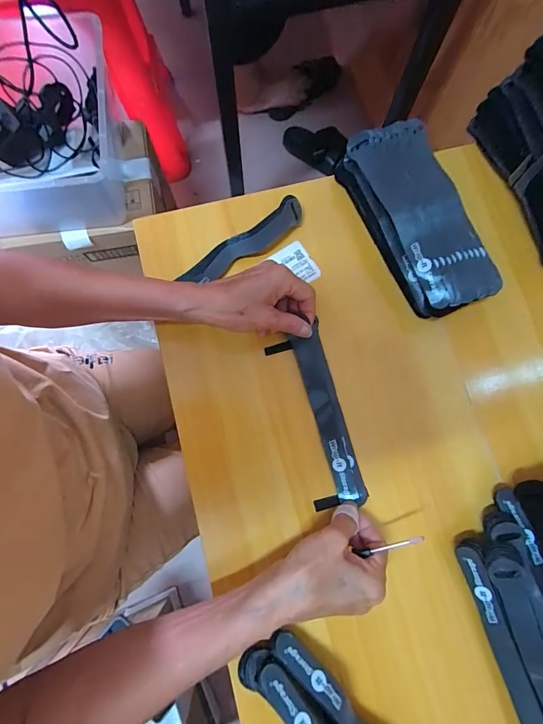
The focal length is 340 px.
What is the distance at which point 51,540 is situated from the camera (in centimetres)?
25.7

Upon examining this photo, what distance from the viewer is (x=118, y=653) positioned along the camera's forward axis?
0.26m

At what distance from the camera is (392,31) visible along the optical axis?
0.84 metres

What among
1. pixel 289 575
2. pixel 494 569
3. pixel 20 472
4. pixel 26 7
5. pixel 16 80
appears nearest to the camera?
pixel 20 472

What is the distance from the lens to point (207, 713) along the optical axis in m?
0.69

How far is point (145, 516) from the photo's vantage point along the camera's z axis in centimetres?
40.9

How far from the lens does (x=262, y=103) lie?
1.03 m

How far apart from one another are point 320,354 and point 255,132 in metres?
0.98

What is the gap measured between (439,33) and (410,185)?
0.45 m

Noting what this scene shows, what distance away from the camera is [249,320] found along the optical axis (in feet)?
1.01

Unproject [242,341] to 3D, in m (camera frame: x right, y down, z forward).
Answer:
(-0.031, -0.021, 0.362)

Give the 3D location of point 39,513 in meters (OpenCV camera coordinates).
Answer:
(-0.163, 0.107, 0.242)

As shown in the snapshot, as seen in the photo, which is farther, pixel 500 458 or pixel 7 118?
pixel 7 118

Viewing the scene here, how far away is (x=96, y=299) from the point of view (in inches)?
11.63

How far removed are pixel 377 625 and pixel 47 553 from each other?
308mm

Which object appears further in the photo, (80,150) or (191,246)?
(80,150)

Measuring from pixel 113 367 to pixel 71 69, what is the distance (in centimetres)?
53.7

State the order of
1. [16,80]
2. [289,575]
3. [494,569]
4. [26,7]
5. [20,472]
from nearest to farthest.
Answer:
1. [20,472]
2. [289,575]
3. [494,569]
4. [26,7]
5. [16,80]

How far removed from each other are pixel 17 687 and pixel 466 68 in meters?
1.10

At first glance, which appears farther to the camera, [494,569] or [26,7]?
[26,7]

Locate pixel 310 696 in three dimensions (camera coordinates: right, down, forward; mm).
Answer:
(32, 268, 276)

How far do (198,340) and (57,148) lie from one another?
1.844ft

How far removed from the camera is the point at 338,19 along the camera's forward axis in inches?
34.41
